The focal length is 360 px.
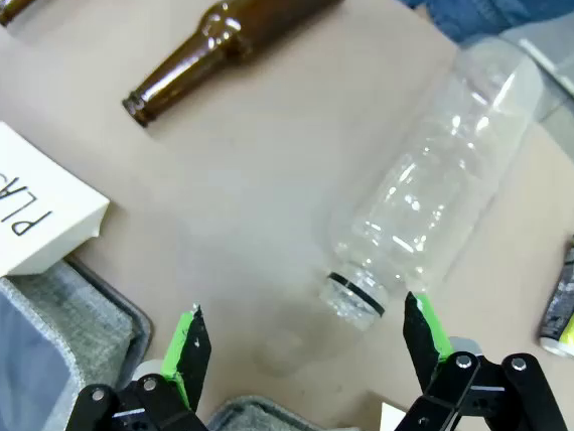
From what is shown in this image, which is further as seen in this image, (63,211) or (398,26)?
(398,26)

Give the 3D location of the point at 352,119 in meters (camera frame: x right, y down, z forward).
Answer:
(0.050, -0.074, 0.271)

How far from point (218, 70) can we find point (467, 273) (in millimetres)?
244

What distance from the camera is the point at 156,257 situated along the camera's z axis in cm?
24.2

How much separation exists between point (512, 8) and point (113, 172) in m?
0.414

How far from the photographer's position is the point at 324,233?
0.844ft

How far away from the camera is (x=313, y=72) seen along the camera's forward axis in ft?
0.893

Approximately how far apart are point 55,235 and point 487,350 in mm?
327

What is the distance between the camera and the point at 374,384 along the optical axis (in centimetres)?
24.7

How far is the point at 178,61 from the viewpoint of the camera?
0.724 feet

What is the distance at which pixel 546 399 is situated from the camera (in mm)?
70

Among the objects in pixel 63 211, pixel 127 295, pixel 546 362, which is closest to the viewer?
pixel 63 211

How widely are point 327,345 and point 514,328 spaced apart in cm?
17.2

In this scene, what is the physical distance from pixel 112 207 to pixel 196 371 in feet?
0.543

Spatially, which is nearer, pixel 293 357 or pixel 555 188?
pixel 293 357

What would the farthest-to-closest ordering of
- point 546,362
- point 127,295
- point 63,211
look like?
point 546,362
point 127,295
point 63,211

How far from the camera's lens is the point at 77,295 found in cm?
19.0

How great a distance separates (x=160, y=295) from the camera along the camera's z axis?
0.784 feet

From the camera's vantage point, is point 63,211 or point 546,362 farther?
point 546,362

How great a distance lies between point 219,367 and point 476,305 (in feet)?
0.680

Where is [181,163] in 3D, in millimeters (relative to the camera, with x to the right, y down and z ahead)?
(-75, -37, 252)

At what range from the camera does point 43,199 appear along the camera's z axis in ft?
0.603

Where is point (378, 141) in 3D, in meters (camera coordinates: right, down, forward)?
(0.070, -0.057, 0.271)
